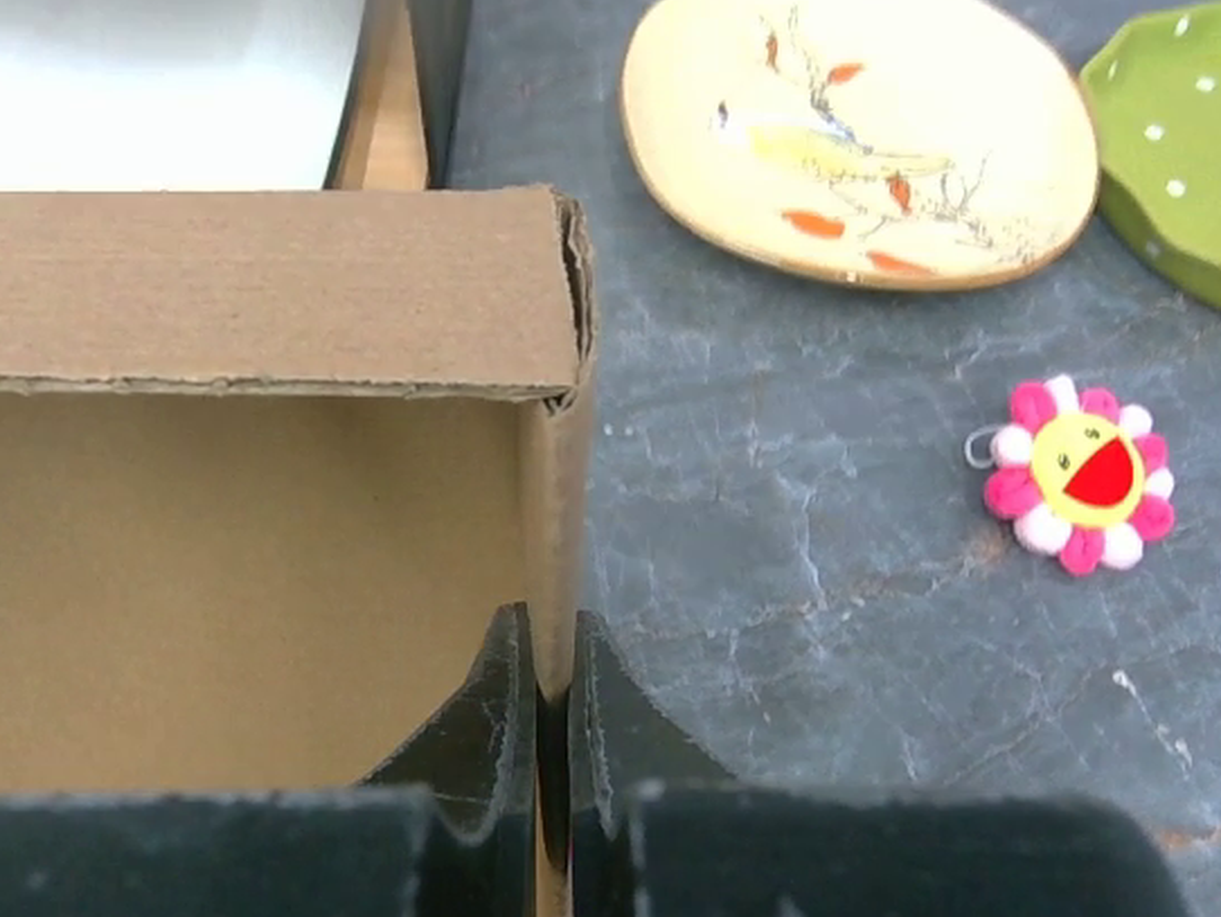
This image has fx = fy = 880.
**Question:** The cardboard near x=217, y=465 doesn't move, so does the flower toy have to travel farther from the camera or closer to the camera to get to it?
**Answer:** closer

**Question:** The flower toy: which way does the cardboard near x=217, y=465 have to move to get there, right or left?
**Answer:** right

**Question:** Suppose the fingers open to 90 mm. Is the flower toy narrow enough to slip between them? Yes or no?
**Answer:** yes

